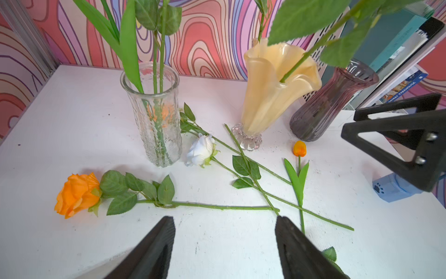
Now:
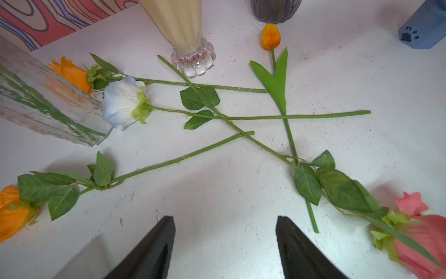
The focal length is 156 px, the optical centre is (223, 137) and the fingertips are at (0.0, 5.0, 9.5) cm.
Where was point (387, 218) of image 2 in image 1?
out of view
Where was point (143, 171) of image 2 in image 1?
[194, 205]
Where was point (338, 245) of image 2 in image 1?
out of view
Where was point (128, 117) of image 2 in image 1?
[200, 161]
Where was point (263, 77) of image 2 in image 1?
[291, 173]
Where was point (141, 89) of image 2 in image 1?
[213, 145]
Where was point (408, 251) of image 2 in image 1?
out of view
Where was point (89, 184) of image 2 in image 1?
[150, 197]
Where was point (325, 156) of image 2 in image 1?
[331, 250]
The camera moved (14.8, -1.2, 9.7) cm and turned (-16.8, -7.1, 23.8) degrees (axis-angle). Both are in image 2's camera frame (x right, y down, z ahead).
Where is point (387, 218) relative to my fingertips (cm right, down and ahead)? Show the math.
In image 1: out of view, so can't triangulate
Depth by eye: about 16.8 cm
Right of the camera: about 17.8 cm
Down from the camera: about 8.3 cm
From the fingertips = (right, down, depth) - fingertips = (17.8, 8.3, 16.8) - (0.0, 5.0, 9.5) = (17.8, 3.3, 7.3) cm
If I closed now, would that point be between the fingertips? no
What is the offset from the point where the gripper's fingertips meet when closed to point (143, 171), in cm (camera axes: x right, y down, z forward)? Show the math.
In image 1: (194, 205)
Lens distortion: small
Corrected for the turn = (194, 205) rotated by (16.8, 7.1, -23.8) degrees = (233, 158)
Parallax in x = 233 - 143 = 90 px
Pixels from centre = 233 - 223 = 10 px
Depth = (focal length * move right - pixels from centre * move ahead) / parallax = (156 * 14.8 - 10 * 9.7) / 90 = (2308.8 - 97) / 90 = 2211.8 / 90 = 24.6 cm
Right of the camera: about -12.6 cm
Down from the camera: about 5.0 cm
From the fingertips = (right, down, depth) - fingertips = (-12.6, 5.0, 24.6) - (0.0, 5.0, 9.5) = (-12.6, 0.0, 15.1) cm
If I closed now, would that point be between the fingertips? no
